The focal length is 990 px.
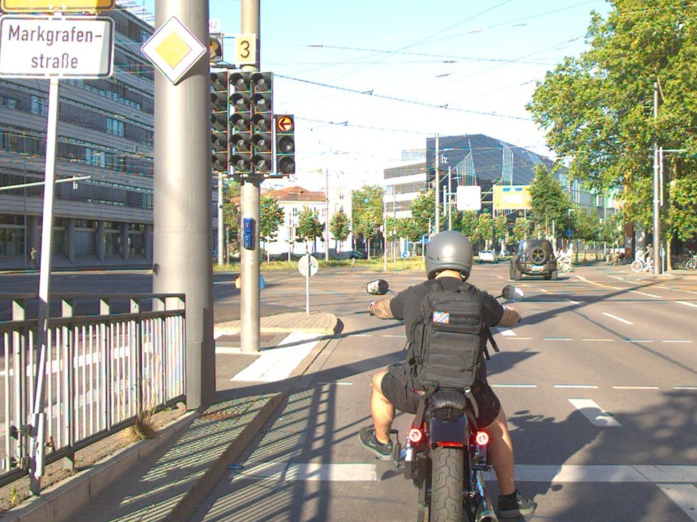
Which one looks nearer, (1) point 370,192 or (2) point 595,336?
(2) point 595,336

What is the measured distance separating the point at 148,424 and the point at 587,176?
206 ft

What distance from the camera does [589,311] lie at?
23340mm

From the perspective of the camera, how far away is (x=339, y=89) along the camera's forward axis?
26021mm

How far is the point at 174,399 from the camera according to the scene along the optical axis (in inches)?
322

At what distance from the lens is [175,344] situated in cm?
825

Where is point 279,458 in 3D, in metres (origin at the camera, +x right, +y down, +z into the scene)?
(-0.50, 1.38, 7.30)

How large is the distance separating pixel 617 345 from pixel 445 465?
38.6ft

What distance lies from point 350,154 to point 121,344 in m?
38.0

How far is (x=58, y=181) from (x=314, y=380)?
63000 millimetres

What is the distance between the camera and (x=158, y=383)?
24.8ft

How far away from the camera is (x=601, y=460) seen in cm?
713

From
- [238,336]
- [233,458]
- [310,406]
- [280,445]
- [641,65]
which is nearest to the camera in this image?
[233,458]

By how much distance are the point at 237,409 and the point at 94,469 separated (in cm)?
294

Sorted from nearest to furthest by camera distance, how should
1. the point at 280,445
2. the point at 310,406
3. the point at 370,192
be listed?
the point at 280,445 → the point at 310,406 → the point at 370,192

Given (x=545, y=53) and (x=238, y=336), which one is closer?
(x=238, y=336)

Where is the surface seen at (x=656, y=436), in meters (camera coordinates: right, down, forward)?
(2.53, 1.38, 7.95)

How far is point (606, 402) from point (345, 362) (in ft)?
13.6

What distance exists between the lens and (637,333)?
18.0 metres

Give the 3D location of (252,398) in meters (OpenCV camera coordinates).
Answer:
(-0.87, 1.21, 9.21)

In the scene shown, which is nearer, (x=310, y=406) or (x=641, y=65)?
(x=310, y=406)

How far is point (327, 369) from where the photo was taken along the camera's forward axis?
1226cm

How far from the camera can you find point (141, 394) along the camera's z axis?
7035 millimetres
